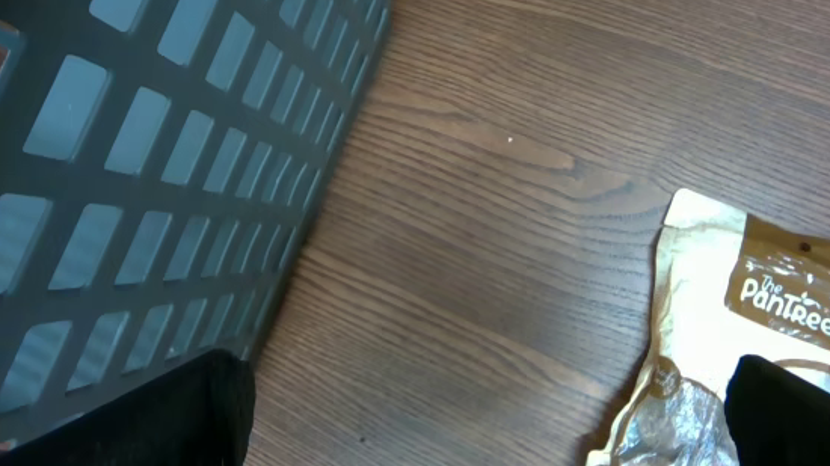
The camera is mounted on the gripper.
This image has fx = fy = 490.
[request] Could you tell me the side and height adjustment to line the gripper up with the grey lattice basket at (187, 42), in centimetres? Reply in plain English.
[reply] It needs 9.1 centimeters to the left and 5.1 centimeters up.
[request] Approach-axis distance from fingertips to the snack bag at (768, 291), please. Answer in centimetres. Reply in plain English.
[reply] Approx. 15.5 centimeters.
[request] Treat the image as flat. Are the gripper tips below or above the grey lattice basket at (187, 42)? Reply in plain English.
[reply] The gripper tips appear below the grey lattice basket at (187, 42) in the image.
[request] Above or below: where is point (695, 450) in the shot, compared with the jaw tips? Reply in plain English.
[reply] In the shot, point (695, 450) is below the jaw tips.
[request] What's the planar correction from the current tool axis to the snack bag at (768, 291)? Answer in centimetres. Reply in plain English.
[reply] To line the gripper up with the snack bag at (768, 291) in its own frame, it should move 16.4 centimeters to the right and 9.2 centimeters down.
